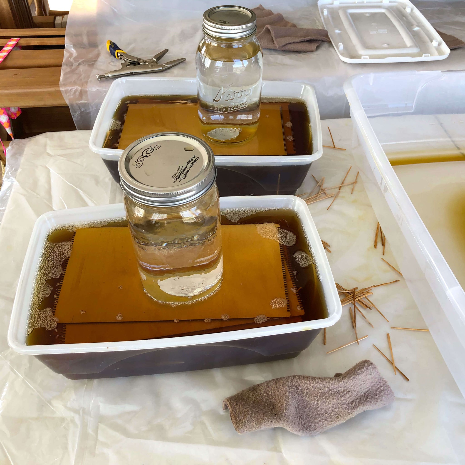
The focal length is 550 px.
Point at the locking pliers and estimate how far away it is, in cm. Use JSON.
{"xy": [137, 63], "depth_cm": 105.1}
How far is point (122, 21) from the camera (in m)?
1.227
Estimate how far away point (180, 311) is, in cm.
61.3
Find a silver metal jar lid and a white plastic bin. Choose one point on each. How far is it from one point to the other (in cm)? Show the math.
Silver metal jar lid: at (166, 169), depth ≈ 50.4 cm
White plastic bin: at (170, 346), depth ≈ 54.8 cm
Gap in the image plane ≈ 17.3 cm
Depth gap = 54.8 - 50.4 = 4.4 cm
Distance = √(gap in the image plane² + depth gap²) = √(17.3² + 4.4²) = 17.9 cm
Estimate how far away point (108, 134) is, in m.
0.821
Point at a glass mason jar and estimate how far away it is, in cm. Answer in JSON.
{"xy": [174, 216], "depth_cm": 53.1}
